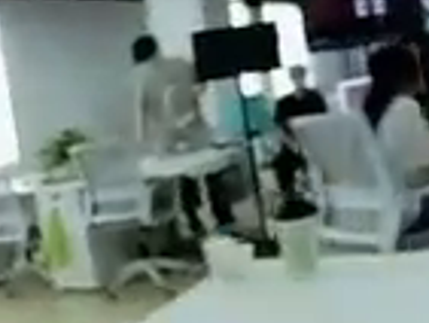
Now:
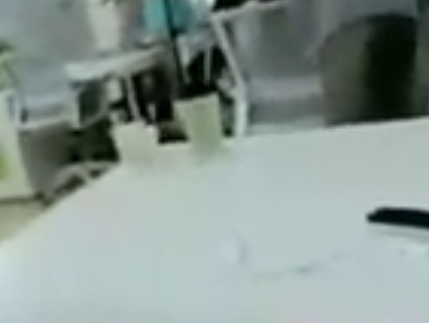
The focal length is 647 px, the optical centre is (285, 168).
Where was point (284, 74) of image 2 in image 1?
[365, 183]
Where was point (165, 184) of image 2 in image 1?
[263, 304]
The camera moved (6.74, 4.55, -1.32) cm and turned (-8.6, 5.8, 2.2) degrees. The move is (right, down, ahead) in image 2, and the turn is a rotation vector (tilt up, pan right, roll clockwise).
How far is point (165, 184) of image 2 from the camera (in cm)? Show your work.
Same point in image 1: (263, 304)
Lens distortion: small
Corrected for the turn = (263, 304) rotated by (8.6, -5.8, -2.2) degrees = (201, 208)
Shift in x = 201 - 165 = 36 px
Pixels from centre = 201 - 285 = -84 px
Depth = (focal length * move right - pixels from centre * move ahead) / shift = (647 * 6.74 - (-84) * (-1.32)) / 36 = (4360.78 - 110.88) / 36 = 4249.9 / 36 = 118.1 cm
